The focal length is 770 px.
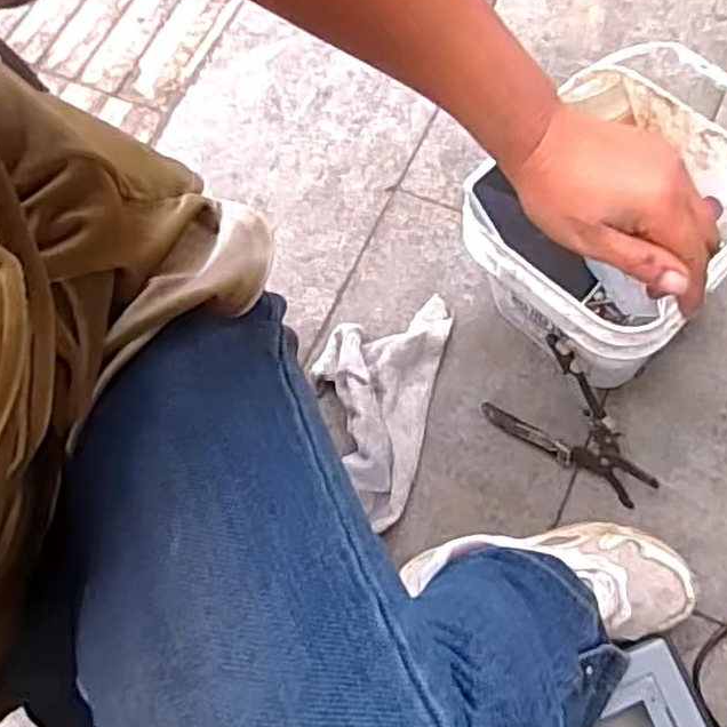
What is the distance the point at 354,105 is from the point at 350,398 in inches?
15.05

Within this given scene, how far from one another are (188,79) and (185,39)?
2.27 inches

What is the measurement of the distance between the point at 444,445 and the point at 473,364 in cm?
9.0

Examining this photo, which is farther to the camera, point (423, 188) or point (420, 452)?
point (423, 188)

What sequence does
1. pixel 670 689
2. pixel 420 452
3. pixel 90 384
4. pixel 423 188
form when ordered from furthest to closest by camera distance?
1. pixel 423 188
2. pixel 420 452
3. pixel 670 689
4. pixel 90 384

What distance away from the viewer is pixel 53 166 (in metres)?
0.335

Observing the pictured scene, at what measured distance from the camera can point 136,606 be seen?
316mm

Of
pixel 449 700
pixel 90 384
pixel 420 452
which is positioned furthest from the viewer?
pixel 420 452

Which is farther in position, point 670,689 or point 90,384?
point 670,689

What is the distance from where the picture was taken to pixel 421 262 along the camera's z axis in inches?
32.85

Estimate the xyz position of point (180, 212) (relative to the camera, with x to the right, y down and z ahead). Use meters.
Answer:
(-0.095, -0.082, 0.427)

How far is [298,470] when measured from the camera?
13.84 inches

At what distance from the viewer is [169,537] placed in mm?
320

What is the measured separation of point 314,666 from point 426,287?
578 millimetres

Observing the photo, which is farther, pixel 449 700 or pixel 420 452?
pixel 420 452

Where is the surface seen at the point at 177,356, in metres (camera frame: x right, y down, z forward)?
(-0.081, -0.004, 0.364)

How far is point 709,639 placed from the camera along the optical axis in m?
0.676

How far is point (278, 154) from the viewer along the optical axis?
2.989 ft

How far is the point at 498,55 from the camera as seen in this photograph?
347 mm

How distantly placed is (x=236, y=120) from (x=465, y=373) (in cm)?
42.2

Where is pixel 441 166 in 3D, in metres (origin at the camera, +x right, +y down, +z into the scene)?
(0.093, -0.227, 0.867)

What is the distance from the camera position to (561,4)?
2.990 ft

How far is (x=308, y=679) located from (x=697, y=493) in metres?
0.546
